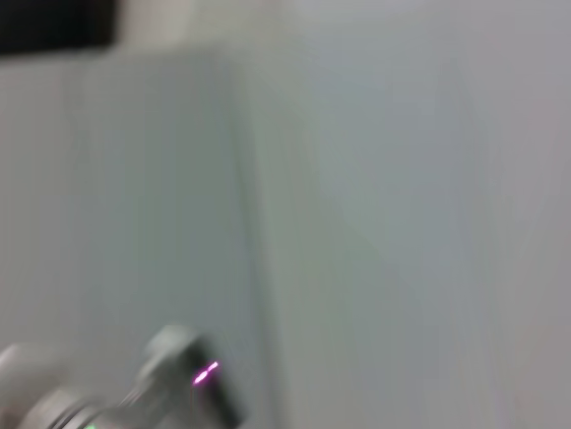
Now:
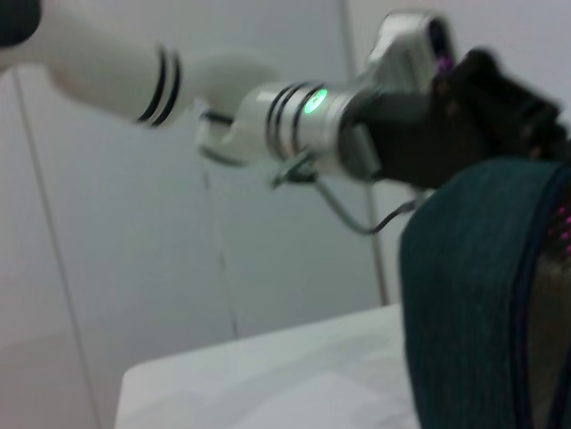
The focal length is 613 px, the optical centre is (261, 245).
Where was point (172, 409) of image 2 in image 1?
out of view
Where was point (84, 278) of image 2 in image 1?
out of view
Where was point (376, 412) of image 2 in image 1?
out of view
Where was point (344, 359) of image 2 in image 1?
out of view
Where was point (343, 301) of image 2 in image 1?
out of view
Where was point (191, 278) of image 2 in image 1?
out of view
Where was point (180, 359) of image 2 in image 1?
out of view
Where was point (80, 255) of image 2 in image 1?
out of view
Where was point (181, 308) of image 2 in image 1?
out of view
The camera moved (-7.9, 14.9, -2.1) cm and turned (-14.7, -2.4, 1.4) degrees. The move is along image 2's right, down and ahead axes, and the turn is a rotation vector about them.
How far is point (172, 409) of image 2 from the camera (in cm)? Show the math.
Match in image 1: out of view, so can't triangulate
Depth ≈ 55.4 cm
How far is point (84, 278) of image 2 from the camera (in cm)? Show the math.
Match in image 1: out of view, so can't triangulate
Depth ≈ 141.5 cm
